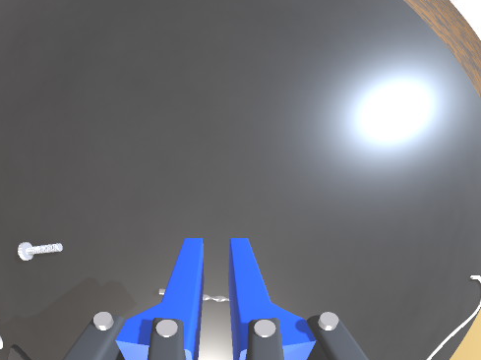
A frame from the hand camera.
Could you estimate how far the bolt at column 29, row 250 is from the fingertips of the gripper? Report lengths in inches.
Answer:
6.0 in
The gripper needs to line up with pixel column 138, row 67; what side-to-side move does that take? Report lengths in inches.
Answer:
left by 2.2 in
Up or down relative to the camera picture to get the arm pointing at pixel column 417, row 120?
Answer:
up
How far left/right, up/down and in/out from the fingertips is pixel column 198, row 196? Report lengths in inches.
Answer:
left by 0.4 in; up by 0.4 in; forward by 2.2 in
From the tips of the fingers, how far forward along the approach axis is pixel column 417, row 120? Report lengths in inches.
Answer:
3.0 in
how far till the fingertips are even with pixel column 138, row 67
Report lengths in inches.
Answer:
3.4 in
